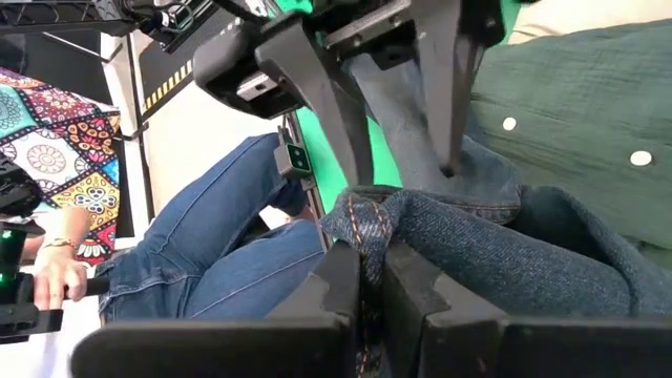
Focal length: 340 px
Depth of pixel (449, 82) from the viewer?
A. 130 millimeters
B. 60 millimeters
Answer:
A. 130 millimeters
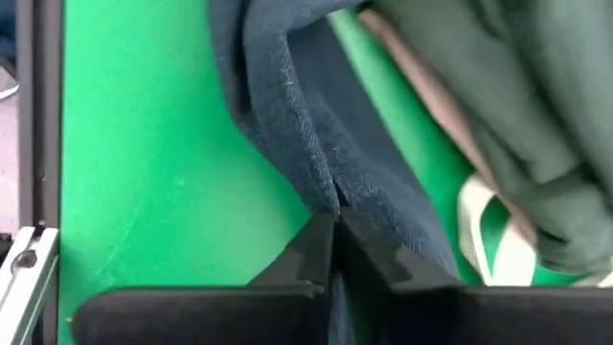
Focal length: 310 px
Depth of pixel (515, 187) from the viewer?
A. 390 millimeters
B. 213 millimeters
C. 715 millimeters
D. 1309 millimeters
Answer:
B. 213 millimeters
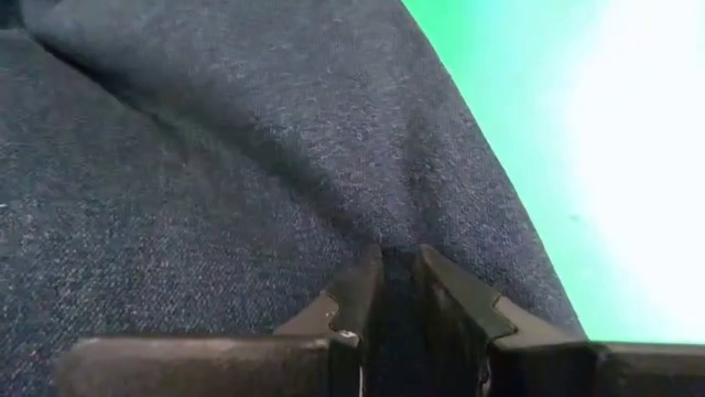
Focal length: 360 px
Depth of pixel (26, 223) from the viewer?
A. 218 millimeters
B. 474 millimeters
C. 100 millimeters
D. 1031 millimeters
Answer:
C. 100 millimeters
